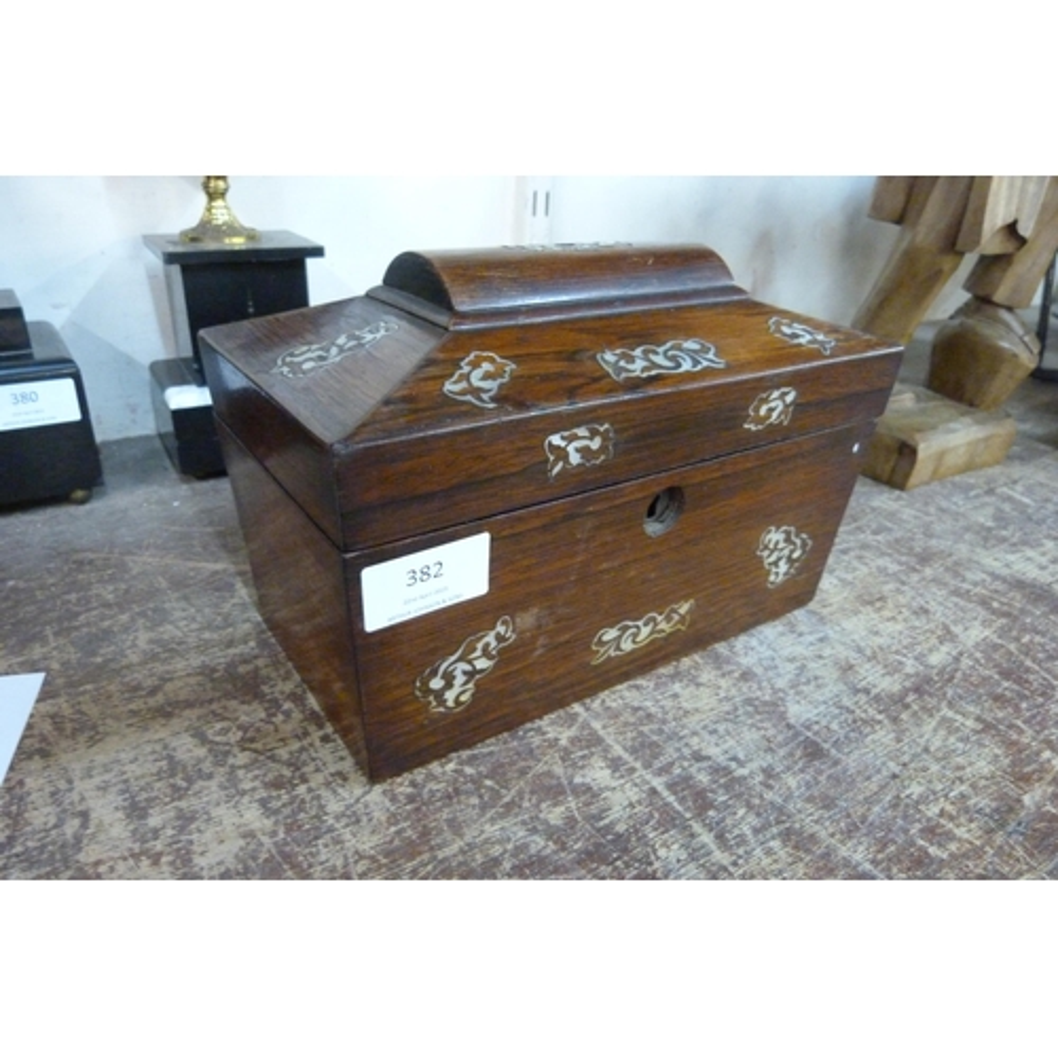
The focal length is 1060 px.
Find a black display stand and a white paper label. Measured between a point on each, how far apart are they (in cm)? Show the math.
Black display stand: pixel (214, 305), depth ≈ 63.2 cm
White paper label: pixel (424, 582), depth ≈ 40.6 cm
Gap in the image plane ≈ 21.3 cm
Depth gap = 63.2 - 40.6 = 22.6 cm
Distance = √(gap in the image plane² + depth gap²) = √(21.3² + 22.6²) = 31.1 cm
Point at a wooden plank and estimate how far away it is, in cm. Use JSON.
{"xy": [934, 439], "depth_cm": 69.2}
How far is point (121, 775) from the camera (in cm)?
43.6
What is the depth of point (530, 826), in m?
0.42
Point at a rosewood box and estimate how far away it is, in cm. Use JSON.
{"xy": [530, 481], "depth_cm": 41.1}
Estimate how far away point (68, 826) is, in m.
0.41
